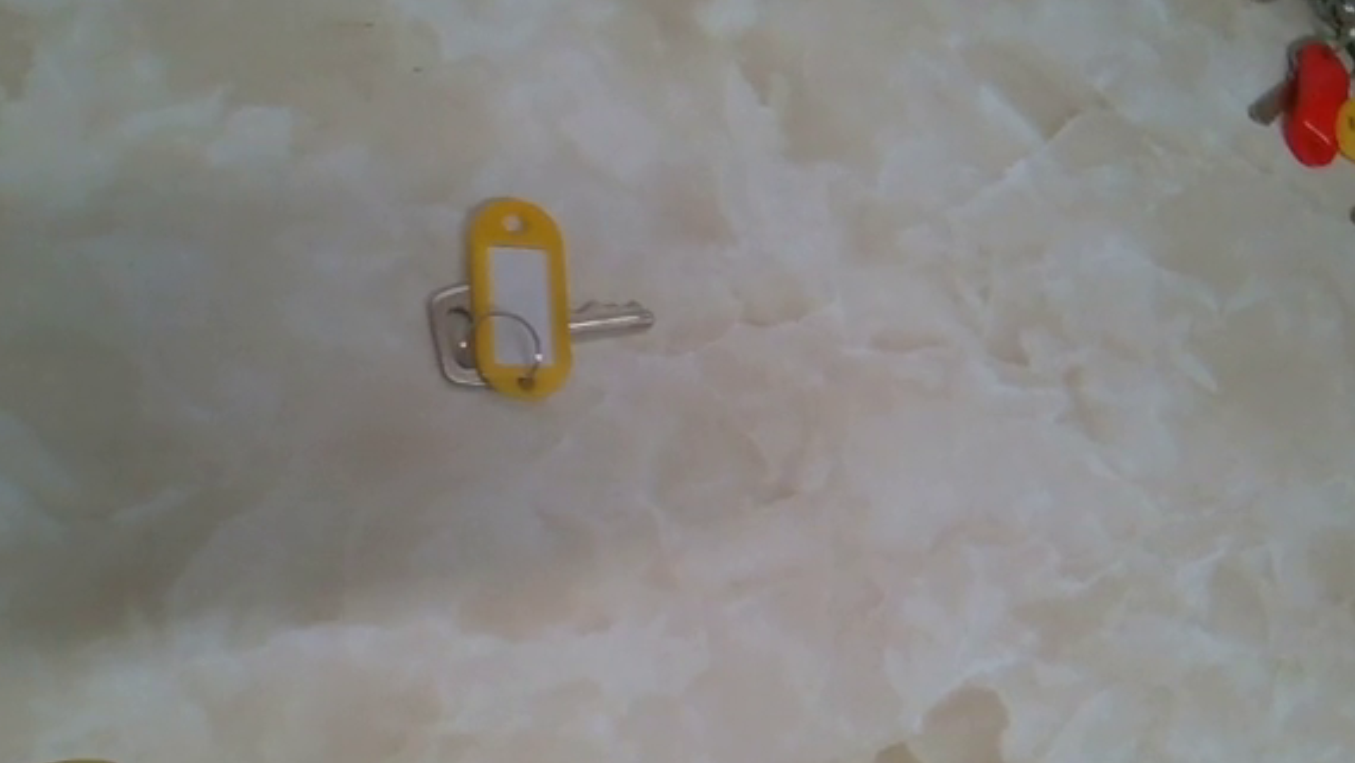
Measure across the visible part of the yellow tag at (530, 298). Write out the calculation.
True size ≈ 2.2 cm
Endpoints: (470, 302), (565, 296)
Size in pixels = √((565 - 470)² + (302 - 296)²) = 95 px
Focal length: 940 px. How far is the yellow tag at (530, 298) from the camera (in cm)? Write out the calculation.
Distance from the camera = focal length × true size / size in pixels = 940 × 2.2 / 95 = 21.8 cm
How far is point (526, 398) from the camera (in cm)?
21.0
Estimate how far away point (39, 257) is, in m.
0.19
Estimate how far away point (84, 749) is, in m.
0.17
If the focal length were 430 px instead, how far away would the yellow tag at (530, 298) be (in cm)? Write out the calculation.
Distance from the camera = focal length × true size / size in pixels = 430 × 2.2 / 95 = 10.0 cm
